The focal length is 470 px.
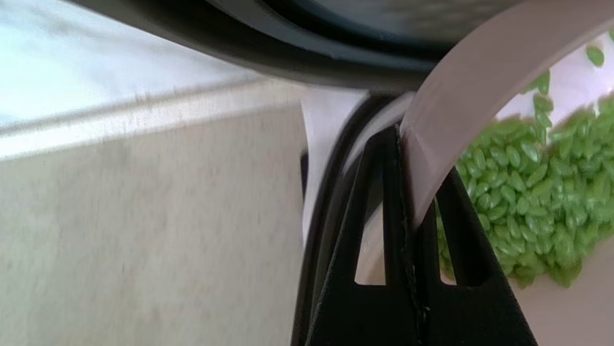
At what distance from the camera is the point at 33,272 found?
49.4cm

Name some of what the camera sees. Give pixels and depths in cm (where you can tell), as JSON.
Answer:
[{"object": "bowl wall", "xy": [467, 89]}, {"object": "grains", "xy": [561, 182], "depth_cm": 16.1}]

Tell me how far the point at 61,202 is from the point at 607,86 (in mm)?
512

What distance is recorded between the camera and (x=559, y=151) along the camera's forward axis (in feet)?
0.52

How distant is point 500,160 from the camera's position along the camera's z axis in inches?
6.31

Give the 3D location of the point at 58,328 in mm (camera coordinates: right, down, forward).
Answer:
(-232, 147, 466)

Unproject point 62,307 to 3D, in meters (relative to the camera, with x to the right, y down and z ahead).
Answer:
(-0.232, 0.128, 0.473)

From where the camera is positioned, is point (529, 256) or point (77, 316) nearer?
point (529, 256)

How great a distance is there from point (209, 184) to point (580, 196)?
0.37 m

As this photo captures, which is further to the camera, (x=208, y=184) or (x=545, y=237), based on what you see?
(x=208, y=184)

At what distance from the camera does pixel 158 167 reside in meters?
0.50

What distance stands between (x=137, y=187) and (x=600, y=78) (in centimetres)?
44.4

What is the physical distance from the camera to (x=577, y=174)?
0.16 metres

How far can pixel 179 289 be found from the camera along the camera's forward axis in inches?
17.65

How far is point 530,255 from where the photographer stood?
0.558ft

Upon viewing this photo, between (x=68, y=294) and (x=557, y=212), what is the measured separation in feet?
1.51

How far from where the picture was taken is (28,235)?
512mm
